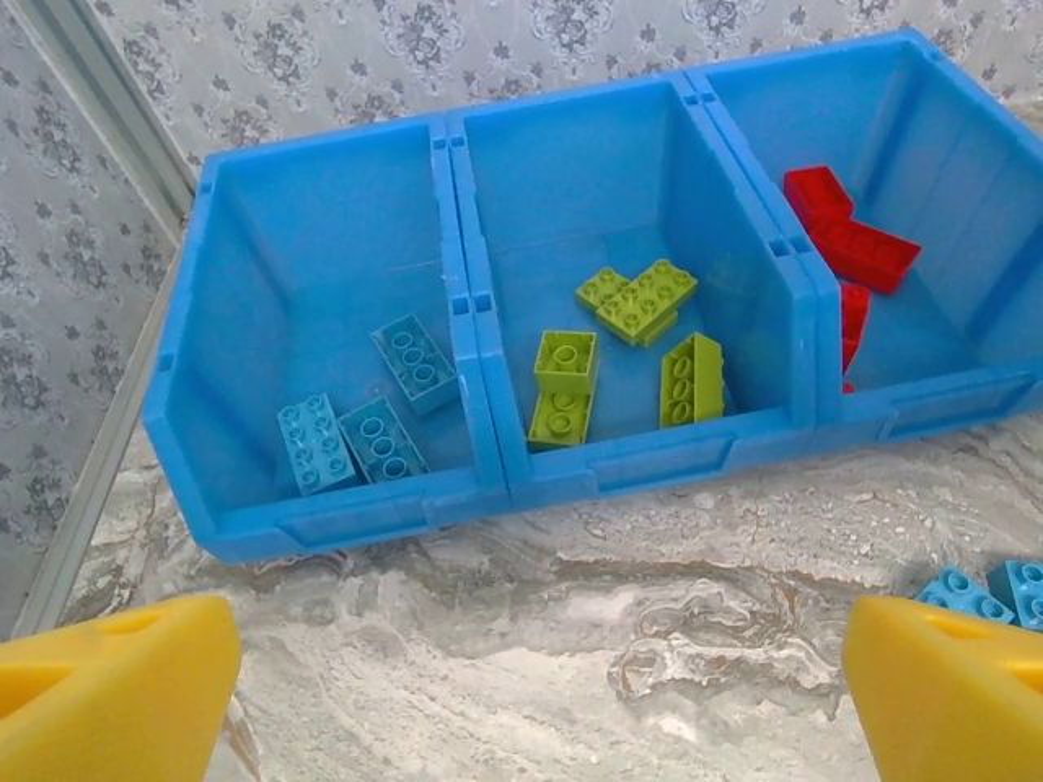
Operator: Is it wrong to say the red lego at 817,196 isn't to the right of the light blue brick at 414,359? Answer in JSON.
Robot: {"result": "yes"}
Operator: Supposing the image were spun a quarter turn four times, would the red lego at 817,196 lie to the right or left of the light blue brick at 414,359? Answer in JSON.
Robot: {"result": "right"}
